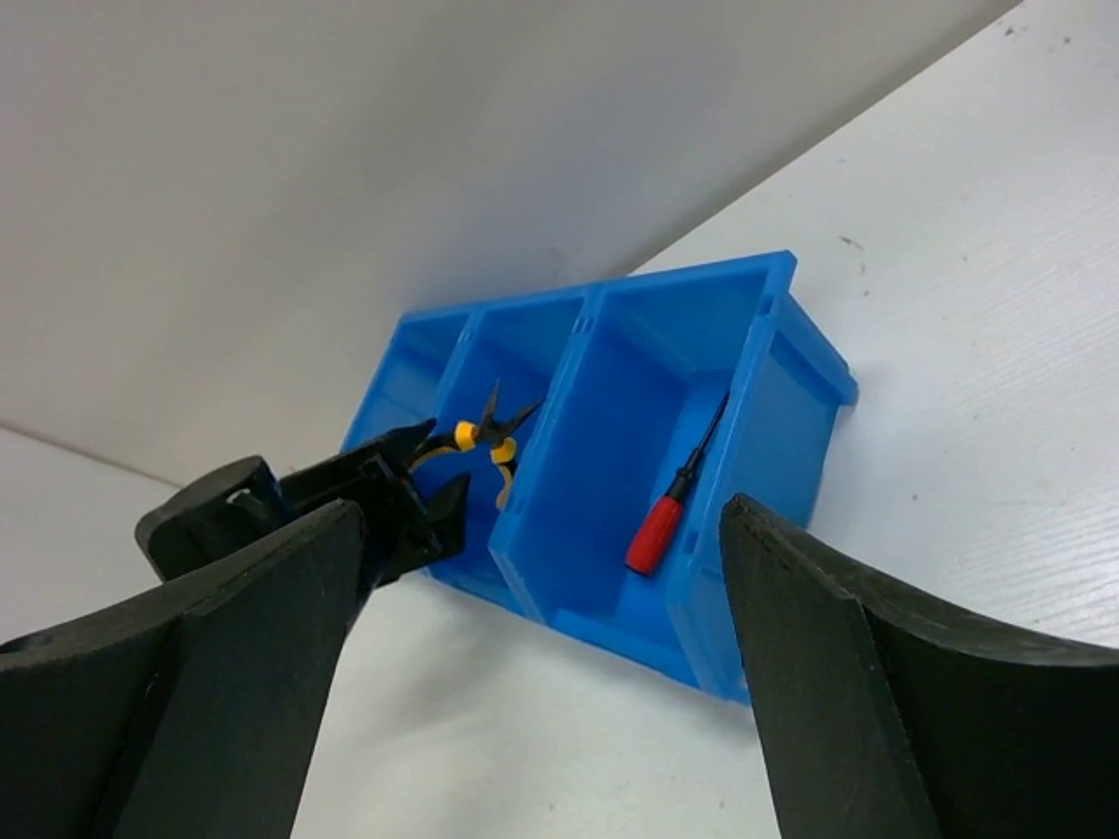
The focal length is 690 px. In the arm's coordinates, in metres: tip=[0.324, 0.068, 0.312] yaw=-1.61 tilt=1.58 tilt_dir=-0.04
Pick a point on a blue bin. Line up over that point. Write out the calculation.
Blue bin: at (635, 359)
Going straight down, the gripper lands at: (993, 764)
Gap right in the picture: about -0.111 m
Gap up in the picture: about 0.274 m
Picture right, in the arm's axes = (cos(yaw), sin(yaw)) = (cos(-1.61), sin(-1.61)) = (-0.039, -0.999)
Picture up, in the arm's axes = (-sin(yaw), cos(yaw)) = (0.999, -0.039)
Move = gap right * picture right + gap up * picture up = -0.111 * (-0.039, -0.999) + 0.274 * (0.999, -0.039) = (0.278, 0.100) m
New position = tip + move = (0.324, 0.068) + (0.278, 0.100) = (0.602, 0.168) m
Distance to move = sqrt(0.278^2 + 0.100^2) = 0.295 m
Lined up before the move (within 0.02 m)? 0.295 >= 0.02, so no
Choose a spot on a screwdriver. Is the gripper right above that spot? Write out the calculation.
Screwdriver: at (651, 542)
Going straight down, the gripper lands at: (993, 764)
Gap right in the picture: about -0.147 m
Gap up in the picture: about 0.159 m
Picture right, in the arm's axes = (cos(yaw), sin(yaw)) = (cos(-1.61), sin(-1.61)) = (-0.039, -0.999)
Picture up, in the arm's axes = (-sin(yaw), cos(yaw)) = (0.999, -0.039)
Move = gap right * picture right + gap up * picture up = -0.147 * (-0.039, -0.999) + 0.159 * (0.999, -0.039) = (0.165, 0.141) m
New position = tip + move = (0.324, 0.068) + (0.165, 0.141) = (0.489, 0.209) m
Distance to move = sqrt(0.165^2 + 0.141^2) = 0.217 m
Lined up (within 0.02 m)? 0.217 >= 0.02, so no
